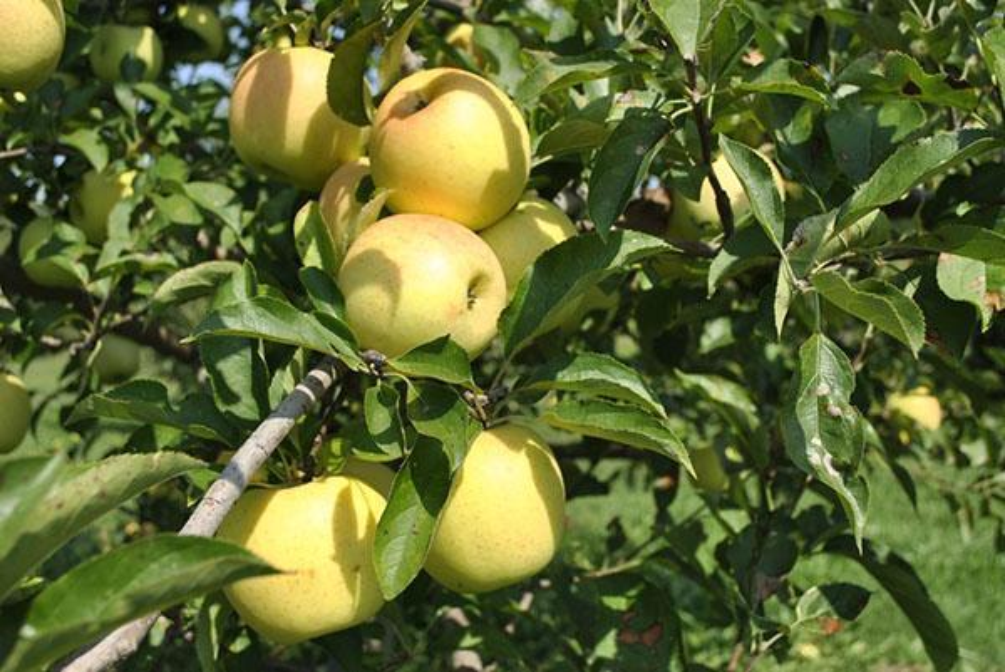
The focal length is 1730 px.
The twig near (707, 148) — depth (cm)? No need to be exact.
78 centimetres.

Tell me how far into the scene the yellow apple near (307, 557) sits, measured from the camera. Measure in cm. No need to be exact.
It's about 72 centimetres away.

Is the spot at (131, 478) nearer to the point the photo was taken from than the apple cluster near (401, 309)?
Yes

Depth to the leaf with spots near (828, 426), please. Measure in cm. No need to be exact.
I'd estimate 71 centimetres.

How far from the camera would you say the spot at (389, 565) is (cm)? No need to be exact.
It's roughly 69 centimetres from the lens.

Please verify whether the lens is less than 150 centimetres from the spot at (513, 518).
Yes

